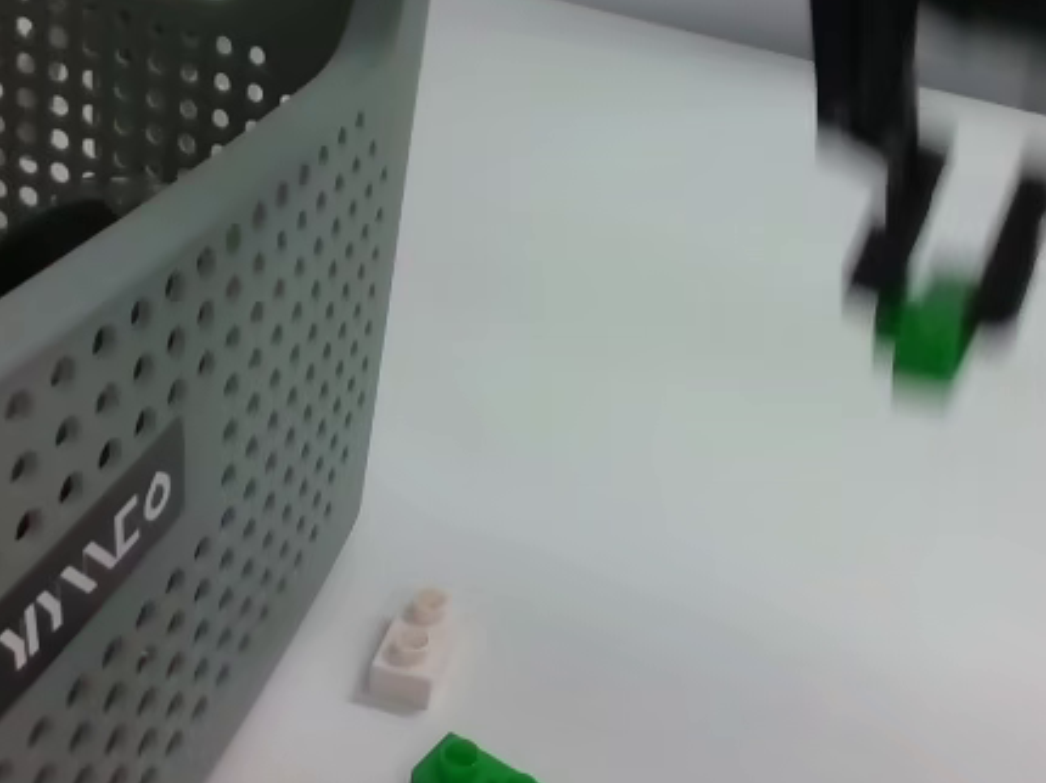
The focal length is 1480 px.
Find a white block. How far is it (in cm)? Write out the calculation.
Pixel: (409, 667)
Opposite edges: (386, 633), (445, 662)
Size in the image = sqrt((445 - 386)**2 + (662 - 633)**2) = 66 px
Real size ~ 1.6 cm
Distance from the camera = focal length * real size / size in the image = 1480 * 1.6 / 66 = 35.9 cm
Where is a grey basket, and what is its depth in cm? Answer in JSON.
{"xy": [117, 460], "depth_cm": 23.3}
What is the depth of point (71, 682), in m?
0.239
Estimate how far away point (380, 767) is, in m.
0.342
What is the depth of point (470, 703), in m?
0.362
